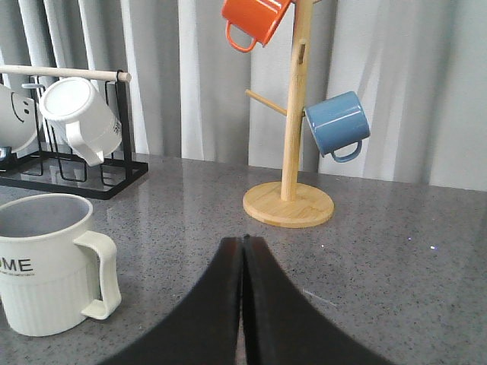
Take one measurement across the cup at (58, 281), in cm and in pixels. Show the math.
Real span ~ 12.2 cm
Edges: (51, 194), (63, 331)
Span in pixels = sqrt((63 - 51)**2 + (331 - 194)**2) = 138 px
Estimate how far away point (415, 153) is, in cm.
65.6
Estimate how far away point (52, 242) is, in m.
0.29
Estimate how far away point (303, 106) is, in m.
0.50
